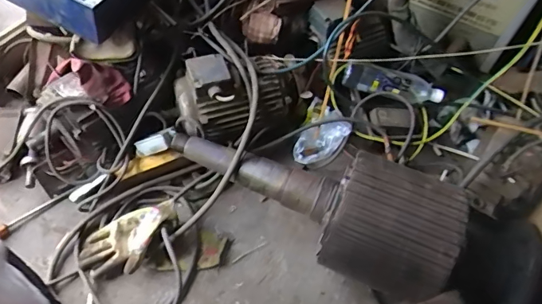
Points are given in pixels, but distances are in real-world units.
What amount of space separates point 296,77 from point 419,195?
415 mm

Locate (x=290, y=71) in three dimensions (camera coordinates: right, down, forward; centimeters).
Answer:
(4.5, -18.8, 103.2)

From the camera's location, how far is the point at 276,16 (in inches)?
42.10

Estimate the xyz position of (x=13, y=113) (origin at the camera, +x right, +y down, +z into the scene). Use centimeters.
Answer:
(-59.8, -9.0, 103.2)

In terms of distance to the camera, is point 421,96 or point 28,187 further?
point 421,96

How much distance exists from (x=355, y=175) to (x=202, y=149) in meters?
0.326

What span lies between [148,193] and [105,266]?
0.177 metres

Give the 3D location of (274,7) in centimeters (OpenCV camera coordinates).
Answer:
(0.9, -34.7, 106.5)

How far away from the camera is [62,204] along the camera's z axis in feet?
3.144

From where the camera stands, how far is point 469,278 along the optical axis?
2.622 ft

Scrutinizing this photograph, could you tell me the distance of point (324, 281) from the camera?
916 millimetres

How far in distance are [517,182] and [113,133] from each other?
0.835 meters

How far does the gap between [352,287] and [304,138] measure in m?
0.346

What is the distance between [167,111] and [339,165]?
0.431 m

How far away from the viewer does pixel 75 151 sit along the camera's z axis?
3.177 feet

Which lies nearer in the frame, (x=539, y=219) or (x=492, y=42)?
(x=539, y=219)

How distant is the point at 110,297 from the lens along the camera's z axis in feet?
2.876

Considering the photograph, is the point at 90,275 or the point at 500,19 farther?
the point at 500,19

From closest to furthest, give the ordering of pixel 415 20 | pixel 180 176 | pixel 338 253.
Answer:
pixel 338 253 < pixel 180 176 < pixel 415 20

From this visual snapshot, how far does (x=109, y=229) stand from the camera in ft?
2.965

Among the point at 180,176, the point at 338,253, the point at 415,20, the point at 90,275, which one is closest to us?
the point at 338,253

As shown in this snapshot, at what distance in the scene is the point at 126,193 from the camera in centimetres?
97.7

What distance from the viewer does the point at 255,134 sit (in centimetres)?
102.1
